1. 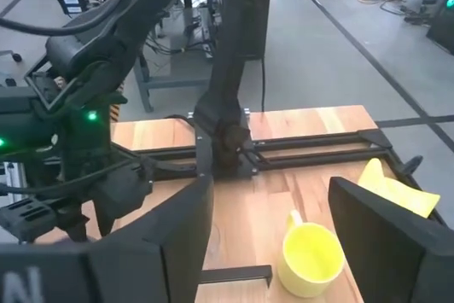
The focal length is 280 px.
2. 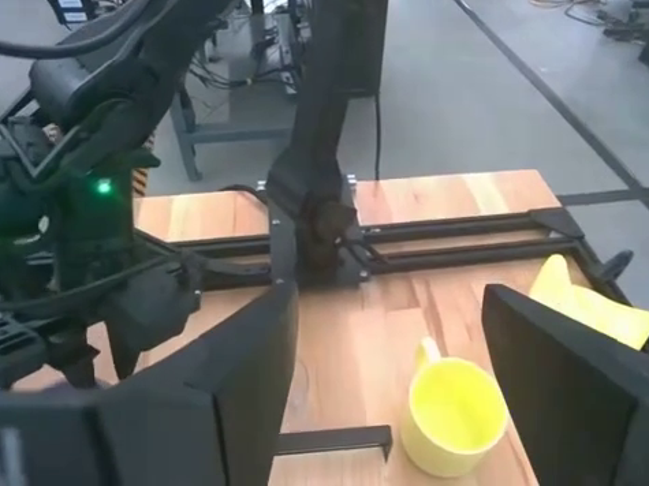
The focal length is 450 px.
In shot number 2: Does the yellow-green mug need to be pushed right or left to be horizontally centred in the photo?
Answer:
Left
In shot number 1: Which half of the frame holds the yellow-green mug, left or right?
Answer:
Right
